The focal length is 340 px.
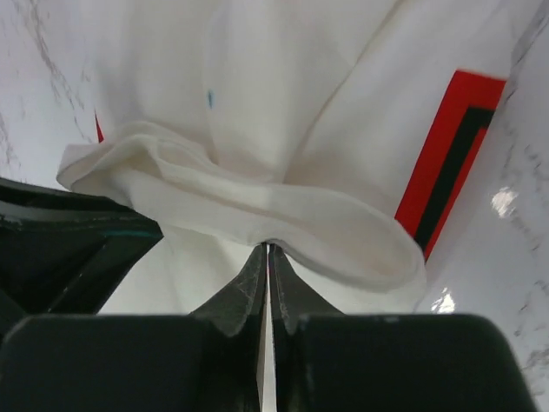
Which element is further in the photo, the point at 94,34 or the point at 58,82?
the point at 58,82

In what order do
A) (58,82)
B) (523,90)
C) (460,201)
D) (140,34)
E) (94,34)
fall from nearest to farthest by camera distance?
(523,90), (460,201), (140,34), (94,34), (58,82)

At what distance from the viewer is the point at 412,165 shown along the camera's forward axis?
0.474ft

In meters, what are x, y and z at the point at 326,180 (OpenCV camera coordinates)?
(0.025, -0.012, 0.166)

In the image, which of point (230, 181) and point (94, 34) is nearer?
point (230, 181)

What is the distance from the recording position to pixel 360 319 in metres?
0.03

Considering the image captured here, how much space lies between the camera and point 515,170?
132 mm

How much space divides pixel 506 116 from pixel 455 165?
2.5 centimetres

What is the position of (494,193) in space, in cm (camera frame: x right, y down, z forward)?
(9.0, -0.5, 13.7)

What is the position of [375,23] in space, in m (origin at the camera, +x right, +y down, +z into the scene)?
(0.041, -0.074, 0.136)

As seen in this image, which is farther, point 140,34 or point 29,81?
point 29,81

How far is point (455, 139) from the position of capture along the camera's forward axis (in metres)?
0.14

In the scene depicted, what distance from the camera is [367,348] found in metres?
0.03

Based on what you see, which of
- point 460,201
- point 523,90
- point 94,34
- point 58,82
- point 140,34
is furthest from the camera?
point 58,82

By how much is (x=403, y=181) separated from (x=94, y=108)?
0.21 metres

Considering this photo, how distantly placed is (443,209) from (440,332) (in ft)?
0.41

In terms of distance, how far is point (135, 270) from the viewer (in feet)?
0.86

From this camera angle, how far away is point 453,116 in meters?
0.13

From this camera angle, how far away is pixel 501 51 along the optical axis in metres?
0.12

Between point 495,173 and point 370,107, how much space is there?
0.06 m

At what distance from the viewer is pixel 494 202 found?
0.454 ft

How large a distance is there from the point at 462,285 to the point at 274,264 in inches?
3.69

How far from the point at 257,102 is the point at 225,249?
7.9cm
